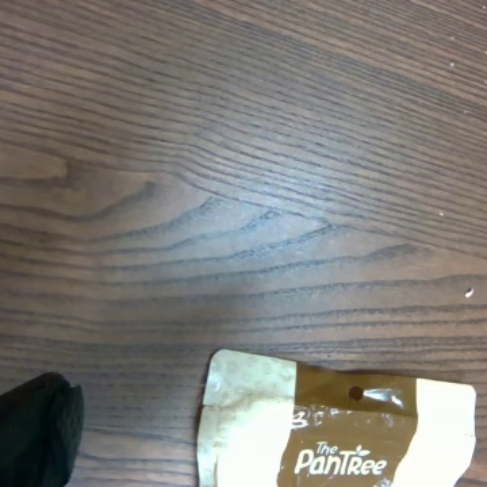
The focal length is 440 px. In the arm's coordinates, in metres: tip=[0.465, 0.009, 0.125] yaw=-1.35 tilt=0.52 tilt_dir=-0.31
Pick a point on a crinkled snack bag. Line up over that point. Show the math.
Crinkled snack bag: pixel (305, 425)
Spot straight below the gripper: (209, 308)
Offset right in the picture ≈ 0.046 m
Offset up in the picture ≈ -0.056 m
Picture right, in the arm's axes = (cos(yaw), sin(yaw)) = (cos(-1.35), sin(-1.35)) = (0.219, -0.976)
Picture up, in the arm's axes = (-sin(yaw), cos(yaw)) = (0.976, 0.219)
Move = offset right · picture right + offset up · picture up = 0.046 · (0.219, -0.976) + (-0.056) · (0.976, 0.219) = (-0.045, -0.057) m
New position = tip + move = (0.465, 0.009) + (-0.045, -0.057) = (0.420, -0.048) m
Length of the move = √((-0.045)² + (-0.057)²) = 0.073 m
Lined up to begin with (within 0.02 m)? 0.073 ≥ 0.02, so no
